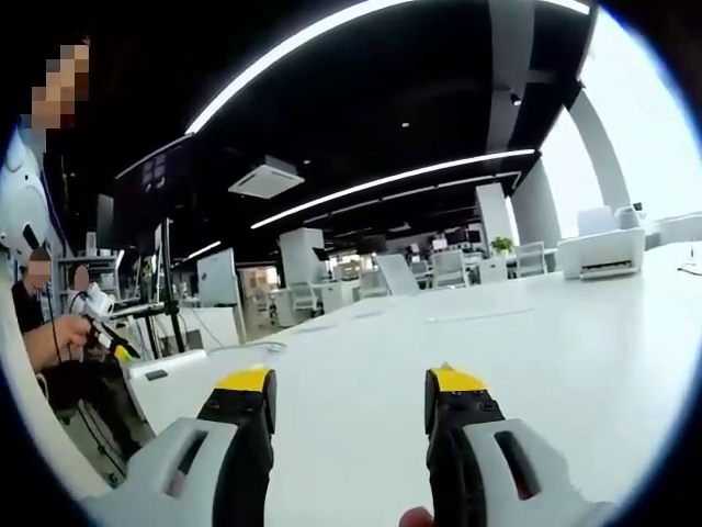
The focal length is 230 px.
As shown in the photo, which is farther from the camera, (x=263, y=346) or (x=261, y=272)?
(x=261, y=272)

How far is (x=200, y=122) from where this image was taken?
1.575m

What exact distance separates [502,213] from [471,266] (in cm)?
284.5

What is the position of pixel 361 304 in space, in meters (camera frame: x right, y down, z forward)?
(0.055, 0.180, 1.102)

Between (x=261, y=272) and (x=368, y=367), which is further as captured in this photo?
(x=261, y=272)

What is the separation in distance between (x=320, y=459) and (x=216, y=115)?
8.199 feet

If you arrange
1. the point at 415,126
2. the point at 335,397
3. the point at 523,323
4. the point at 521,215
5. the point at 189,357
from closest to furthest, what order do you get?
the point at 335,397 → the point at 523,323 → the point at 189,357 → the point at 415,126 → the point at 521,215

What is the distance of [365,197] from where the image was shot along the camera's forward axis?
498.6cm

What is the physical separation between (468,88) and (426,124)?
3.060 feet

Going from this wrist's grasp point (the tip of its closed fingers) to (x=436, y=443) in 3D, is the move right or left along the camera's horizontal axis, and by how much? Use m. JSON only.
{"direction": "right", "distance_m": 0.019}

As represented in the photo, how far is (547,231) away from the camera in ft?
11.395

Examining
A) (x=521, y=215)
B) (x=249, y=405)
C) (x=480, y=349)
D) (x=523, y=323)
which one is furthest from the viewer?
(x=521, y=215)

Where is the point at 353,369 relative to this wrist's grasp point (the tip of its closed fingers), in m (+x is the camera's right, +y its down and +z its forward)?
(-0.005, 0.112, 0.224)

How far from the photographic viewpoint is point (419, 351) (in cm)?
37.9

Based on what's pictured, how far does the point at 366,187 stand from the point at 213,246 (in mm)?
3624

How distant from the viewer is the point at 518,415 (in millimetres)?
137

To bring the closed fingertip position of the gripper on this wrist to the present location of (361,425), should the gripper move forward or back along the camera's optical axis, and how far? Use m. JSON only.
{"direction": "forward", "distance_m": 0.067}

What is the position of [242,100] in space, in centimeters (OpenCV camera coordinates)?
(-112.2, -174.9, 176.7)

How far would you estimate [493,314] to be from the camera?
492 mm

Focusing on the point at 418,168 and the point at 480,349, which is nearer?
the point at 480,349

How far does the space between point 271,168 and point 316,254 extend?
7.791 feet

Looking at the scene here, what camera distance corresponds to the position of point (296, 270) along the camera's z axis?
514.4 centimetres

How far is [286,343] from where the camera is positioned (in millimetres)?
568

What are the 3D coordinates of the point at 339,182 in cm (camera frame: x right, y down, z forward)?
(-20.6, -166.1, 435.1)

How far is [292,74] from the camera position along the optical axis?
1.593 m

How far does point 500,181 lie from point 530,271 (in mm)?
3391

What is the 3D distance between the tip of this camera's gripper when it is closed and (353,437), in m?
0.117
